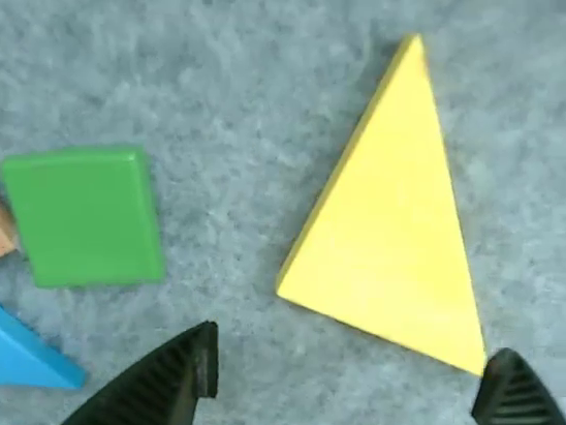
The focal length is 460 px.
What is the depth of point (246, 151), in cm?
11.8
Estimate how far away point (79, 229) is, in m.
0.120
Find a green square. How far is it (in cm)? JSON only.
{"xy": [83, 204], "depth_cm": 11.7}
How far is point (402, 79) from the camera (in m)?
0.102
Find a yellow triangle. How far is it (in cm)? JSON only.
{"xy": [376, 261], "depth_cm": 12.3}
